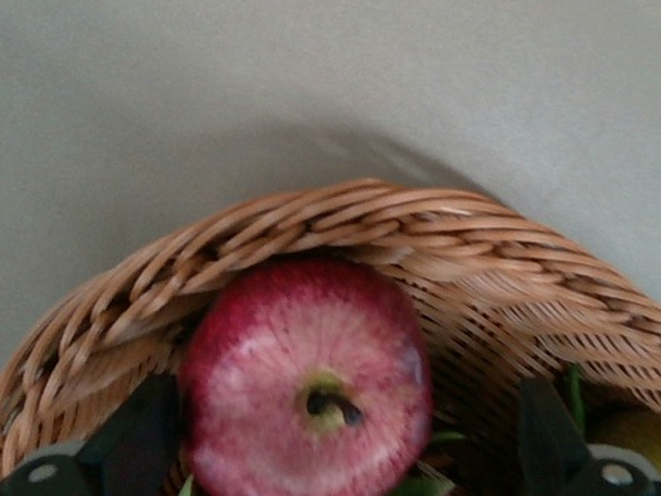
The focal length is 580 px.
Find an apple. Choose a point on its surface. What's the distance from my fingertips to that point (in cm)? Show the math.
Where the fingertips would meet: at (348, 410), depth ≈ 16.4 cm
Apple: at (306, 368), depth ≈ 14.0 cm
Forward = object depth − fingertip depth = 14.0 − 16.4 = -2.4 cm
Right of the fingertips ≈ -0.9 cm
Down from the fingertips ≈ -1.9 cm
Straight-line distance = √(forward² + right² + down²) = √((-2.4)² + (-0.9)² + (-1.9)²) = 3.2 cm
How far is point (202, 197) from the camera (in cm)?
21.6
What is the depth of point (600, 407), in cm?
23.8
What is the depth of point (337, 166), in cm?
22.0
